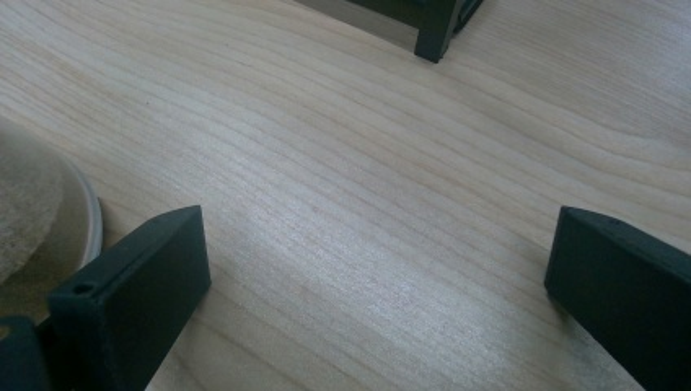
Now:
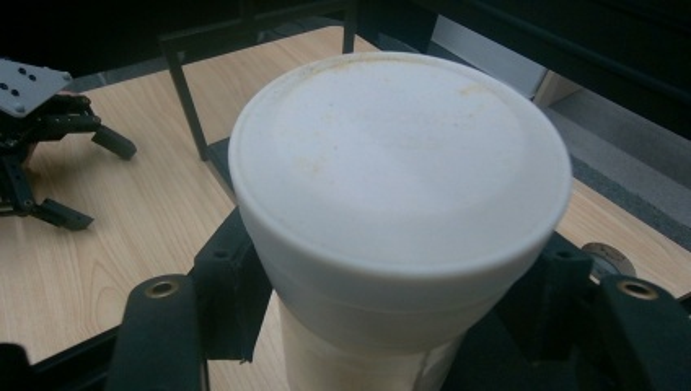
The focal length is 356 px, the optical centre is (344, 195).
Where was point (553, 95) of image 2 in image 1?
out of view
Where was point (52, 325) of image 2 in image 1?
out of view
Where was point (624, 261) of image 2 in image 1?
out of view
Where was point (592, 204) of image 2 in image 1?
out of view
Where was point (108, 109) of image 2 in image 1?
out of view
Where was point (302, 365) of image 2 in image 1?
out of view
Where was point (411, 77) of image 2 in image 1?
out of view
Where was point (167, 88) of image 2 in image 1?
out of view
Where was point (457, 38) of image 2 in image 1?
out of view
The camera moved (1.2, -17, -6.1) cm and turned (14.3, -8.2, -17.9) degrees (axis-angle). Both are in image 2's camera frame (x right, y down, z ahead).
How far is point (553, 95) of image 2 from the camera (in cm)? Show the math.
Match in image 1: out of view, so can't triangulate
Depth by eye ~ 154.1 cm
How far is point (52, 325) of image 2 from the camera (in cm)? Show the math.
Match in image 1: out of view, so can't triangulate
Depth by eye ~ 26.8 cm
